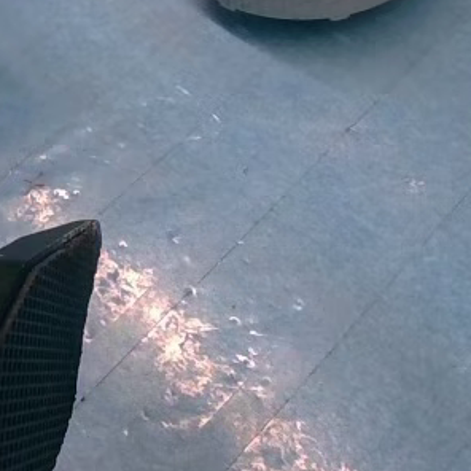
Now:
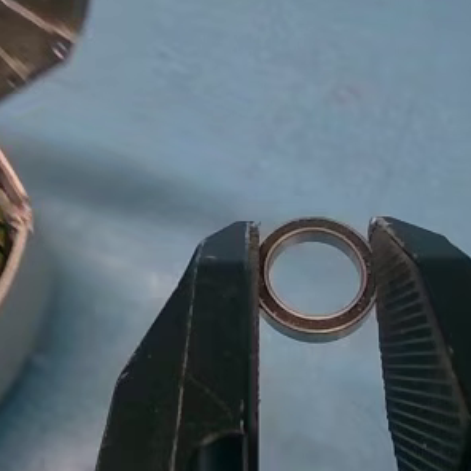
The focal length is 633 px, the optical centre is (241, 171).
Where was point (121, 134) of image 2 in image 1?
out of view
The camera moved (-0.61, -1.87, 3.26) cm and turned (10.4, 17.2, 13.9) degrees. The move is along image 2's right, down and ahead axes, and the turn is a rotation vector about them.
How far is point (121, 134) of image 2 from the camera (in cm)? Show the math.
Same point in image 1: out of view, so can't triangulate
Estimated depth ≈ 21.3 cm
